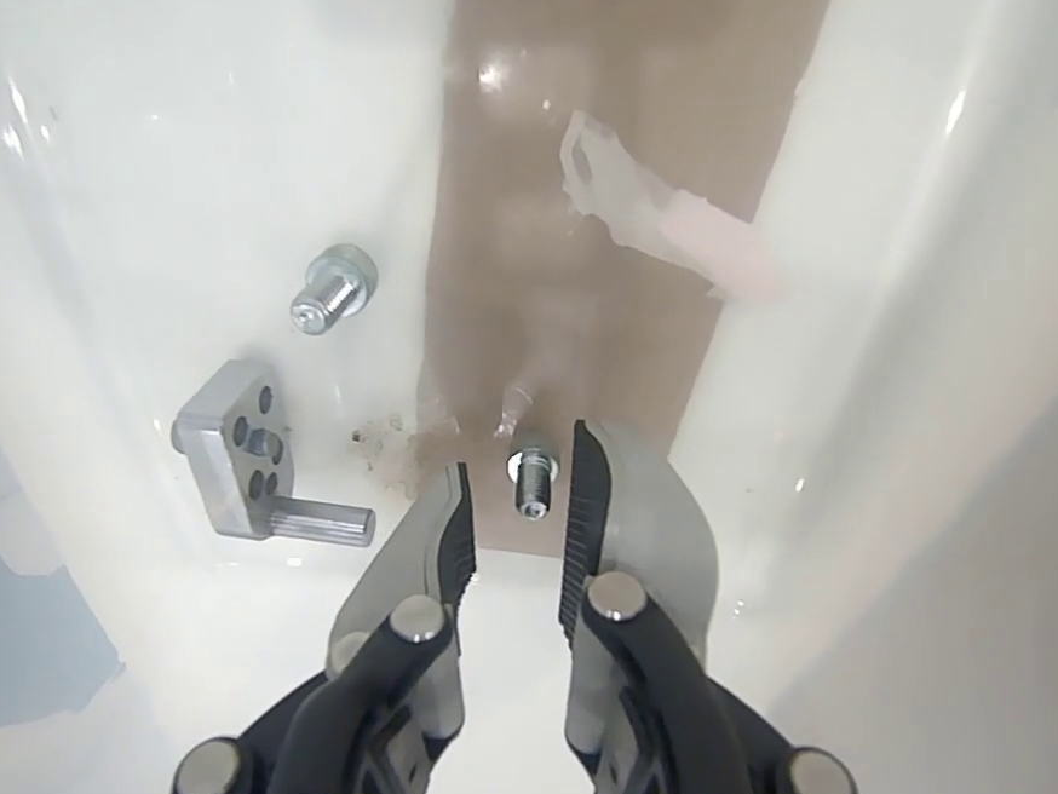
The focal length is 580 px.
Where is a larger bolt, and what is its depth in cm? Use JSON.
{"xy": [332, 294], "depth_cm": 10.7}
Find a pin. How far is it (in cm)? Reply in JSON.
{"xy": [322, 522], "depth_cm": 14.3}
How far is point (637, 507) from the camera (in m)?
0.102
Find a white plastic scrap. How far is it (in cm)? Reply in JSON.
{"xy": [665, 217], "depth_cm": 10.7}
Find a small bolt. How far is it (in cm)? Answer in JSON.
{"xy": [535, 487], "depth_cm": 13.5}
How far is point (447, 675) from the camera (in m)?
0.084
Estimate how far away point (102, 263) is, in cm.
11.7
